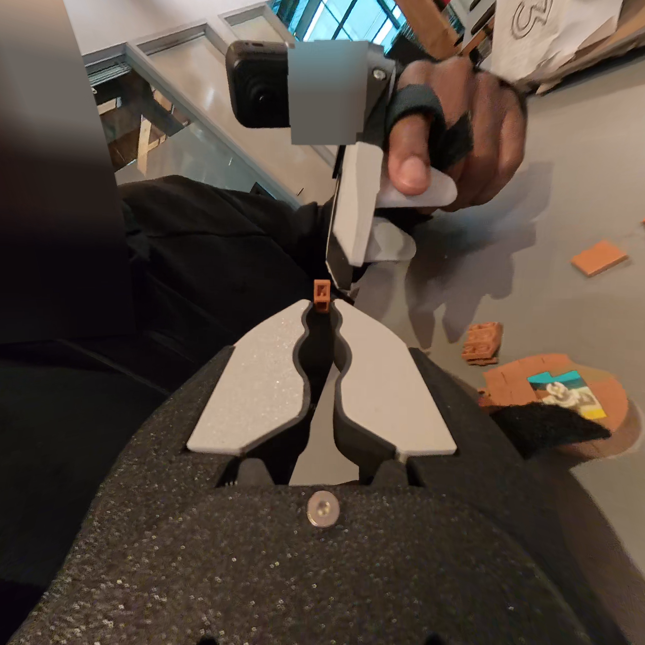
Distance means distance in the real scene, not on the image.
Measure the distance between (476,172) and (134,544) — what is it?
0.716 ft

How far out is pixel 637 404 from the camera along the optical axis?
98 millimetres

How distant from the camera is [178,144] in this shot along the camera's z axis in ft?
8.142

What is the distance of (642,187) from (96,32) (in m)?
3.135

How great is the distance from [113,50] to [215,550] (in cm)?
306.4

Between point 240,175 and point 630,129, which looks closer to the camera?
point 630,129

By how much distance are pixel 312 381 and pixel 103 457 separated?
17.3cm

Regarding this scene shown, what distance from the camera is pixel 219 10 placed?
2.649 metres

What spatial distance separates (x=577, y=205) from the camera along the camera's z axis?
167 mm

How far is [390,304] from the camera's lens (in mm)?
270

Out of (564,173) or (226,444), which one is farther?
(564,173)

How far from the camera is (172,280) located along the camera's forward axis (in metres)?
0.258

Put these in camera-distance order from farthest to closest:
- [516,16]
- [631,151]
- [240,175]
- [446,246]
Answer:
[240,175] > [516,16] > [446,246] > [631,151]

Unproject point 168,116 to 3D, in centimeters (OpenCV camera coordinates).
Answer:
(-148.2, -199.1, 261.0)

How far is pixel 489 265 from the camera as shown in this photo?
19.6 cm

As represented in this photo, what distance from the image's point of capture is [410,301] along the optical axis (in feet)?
0.811

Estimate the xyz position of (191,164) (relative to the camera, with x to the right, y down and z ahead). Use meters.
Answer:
(-1.221, -1.472, 2.519)
